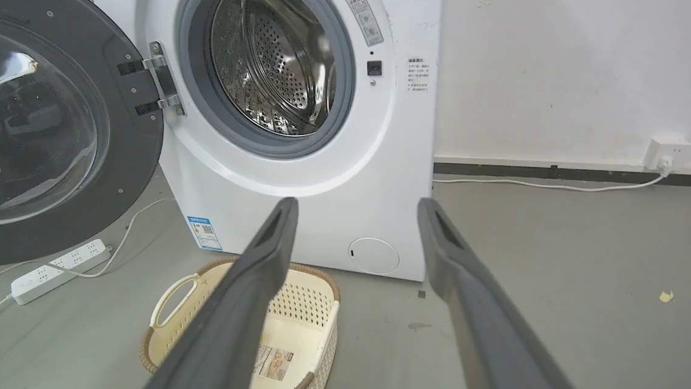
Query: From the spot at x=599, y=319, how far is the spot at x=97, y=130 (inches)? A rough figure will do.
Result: 38 in.
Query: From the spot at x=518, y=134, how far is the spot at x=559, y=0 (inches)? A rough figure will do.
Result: 15 in.
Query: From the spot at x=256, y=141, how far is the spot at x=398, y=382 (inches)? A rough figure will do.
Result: 21 in.
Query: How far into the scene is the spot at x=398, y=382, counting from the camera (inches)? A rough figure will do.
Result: 21 in.
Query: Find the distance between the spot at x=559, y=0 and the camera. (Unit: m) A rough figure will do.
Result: 0.73 m.
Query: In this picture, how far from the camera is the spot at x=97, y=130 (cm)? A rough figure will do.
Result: 47 cm.
